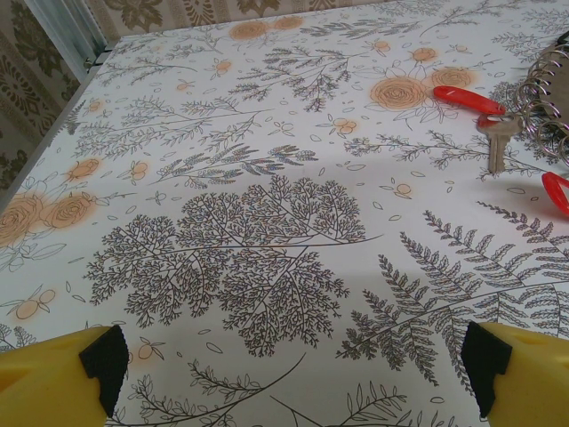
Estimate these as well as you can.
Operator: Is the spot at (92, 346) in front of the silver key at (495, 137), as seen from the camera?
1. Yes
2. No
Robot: 1
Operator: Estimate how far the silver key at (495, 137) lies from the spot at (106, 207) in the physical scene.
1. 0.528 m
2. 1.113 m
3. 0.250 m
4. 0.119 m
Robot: 3
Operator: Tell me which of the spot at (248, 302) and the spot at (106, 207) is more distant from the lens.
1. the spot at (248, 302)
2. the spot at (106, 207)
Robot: 2
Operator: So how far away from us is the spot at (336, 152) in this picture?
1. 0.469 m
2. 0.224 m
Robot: 2
